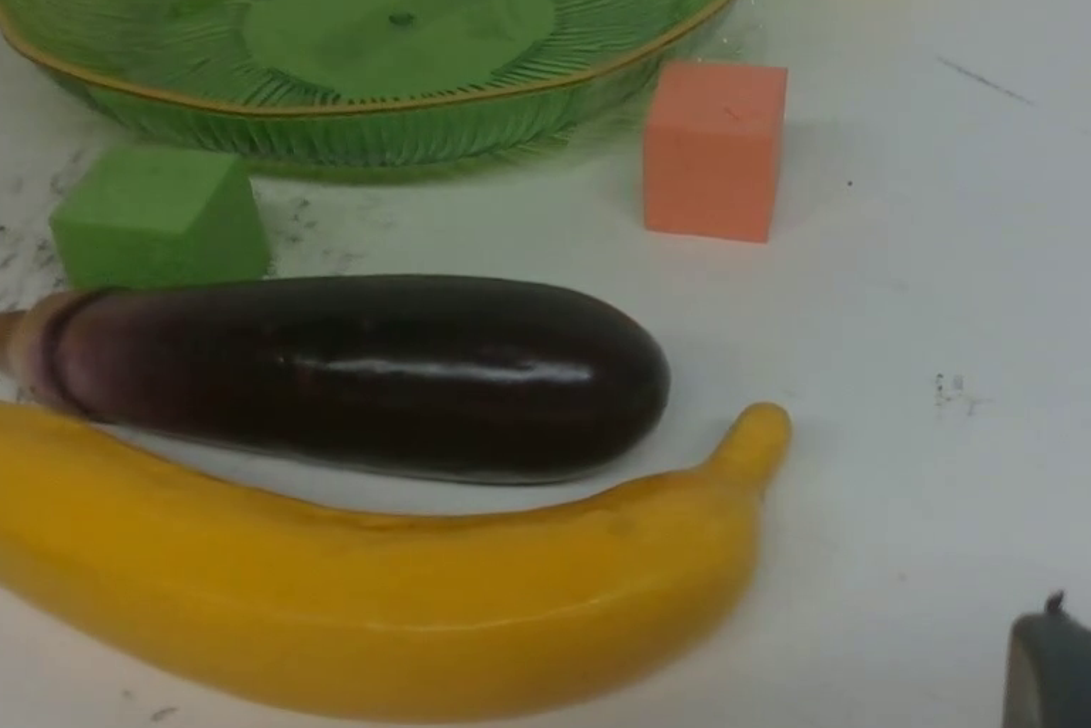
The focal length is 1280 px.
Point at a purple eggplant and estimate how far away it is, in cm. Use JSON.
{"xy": [362, 375], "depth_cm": 27.0}
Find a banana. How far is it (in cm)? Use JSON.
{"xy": [319, 572], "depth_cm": 23.4}
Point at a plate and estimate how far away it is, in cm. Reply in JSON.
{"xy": [393, 19], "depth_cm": 44.7}
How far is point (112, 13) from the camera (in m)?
0.421
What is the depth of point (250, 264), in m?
0.334
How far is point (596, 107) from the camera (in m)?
0.373
